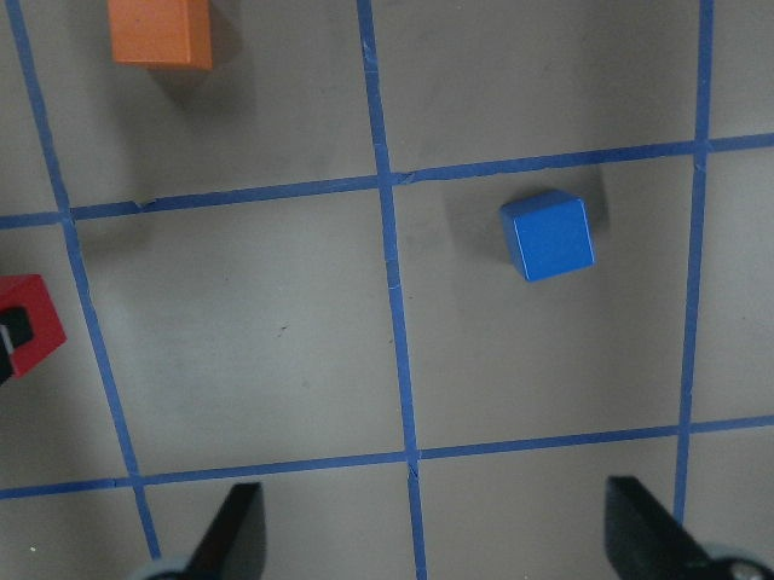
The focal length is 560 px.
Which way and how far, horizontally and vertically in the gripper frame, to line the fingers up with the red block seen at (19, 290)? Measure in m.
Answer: Left: 0.238 m / up: 0.037 m.
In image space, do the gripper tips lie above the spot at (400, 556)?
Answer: Yes.
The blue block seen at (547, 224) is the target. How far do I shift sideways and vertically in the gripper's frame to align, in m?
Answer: Right: 0.094 m / up: 0.077 m.
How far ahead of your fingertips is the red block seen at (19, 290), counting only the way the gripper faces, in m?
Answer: 0.186 m.
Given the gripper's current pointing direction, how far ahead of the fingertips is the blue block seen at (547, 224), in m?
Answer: 0.232 m.
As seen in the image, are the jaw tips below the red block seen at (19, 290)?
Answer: Yes.
